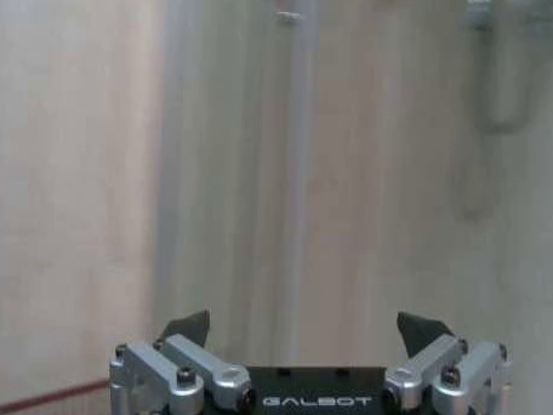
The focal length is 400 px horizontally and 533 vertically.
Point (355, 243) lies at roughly 101 centimeters from the camera.
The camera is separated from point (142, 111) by 86 centimeters.
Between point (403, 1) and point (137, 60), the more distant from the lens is point (403, 1).
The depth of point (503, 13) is 88 centimeters.
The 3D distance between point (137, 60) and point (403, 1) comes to 68 centimeters.
